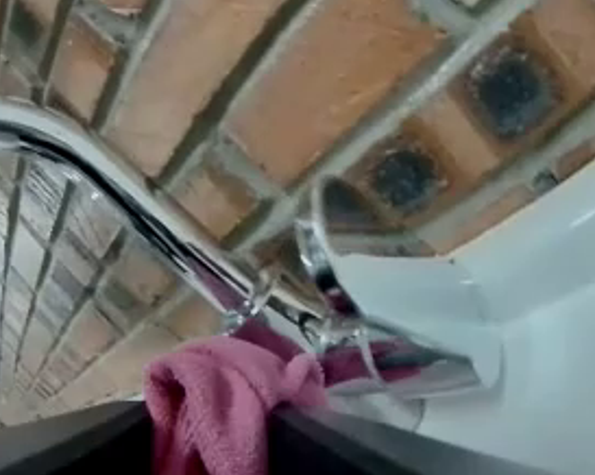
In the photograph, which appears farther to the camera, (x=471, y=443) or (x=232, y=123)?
(x=232, y=123)

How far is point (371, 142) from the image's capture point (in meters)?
0.160

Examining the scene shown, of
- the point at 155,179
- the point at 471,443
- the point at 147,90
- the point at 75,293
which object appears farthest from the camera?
the point at 75,293

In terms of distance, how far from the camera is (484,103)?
138 millimetres

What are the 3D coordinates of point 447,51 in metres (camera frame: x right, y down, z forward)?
(0.067, -0.078, 0.131)

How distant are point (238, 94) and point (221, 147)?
3.2cm

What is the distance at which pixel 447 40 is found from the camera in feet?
0.421

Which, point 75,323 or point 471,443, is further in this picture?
point 75,323

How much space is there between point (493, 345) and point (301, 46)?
162mm

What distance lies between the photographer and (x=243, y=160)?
180mm

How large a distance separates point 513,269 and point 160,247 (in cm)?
16.2

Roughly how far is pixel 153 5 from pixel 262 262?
6.48 inches

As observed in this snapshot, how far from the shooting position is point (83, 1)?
143 millimetres

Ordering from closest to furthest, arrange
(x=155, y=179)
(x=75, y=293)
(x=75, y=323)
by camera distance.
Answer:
(x=155, y=179) < (x=75, y=293) < (x=75, y=323)

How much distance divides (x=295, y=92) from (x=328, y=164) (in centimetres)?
4.0

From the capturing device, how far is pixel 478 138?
0.479 ft

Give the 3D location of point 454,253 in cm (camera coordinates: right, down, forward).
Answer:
(8.4, 0.8, 17.5)

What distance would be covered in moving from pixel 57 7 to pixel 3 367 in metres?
1.045

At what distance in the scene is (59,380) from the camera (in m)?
0.512

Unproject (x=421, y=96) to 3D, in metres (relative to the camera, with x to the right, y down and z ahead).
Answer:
(0.057, -0.062, 0.143)

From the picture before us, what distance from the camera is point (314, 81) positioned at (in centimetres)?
15.0

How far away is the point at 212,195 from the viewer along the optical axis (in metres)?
0.196

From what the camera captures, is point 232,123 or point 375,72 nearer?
point 375,72
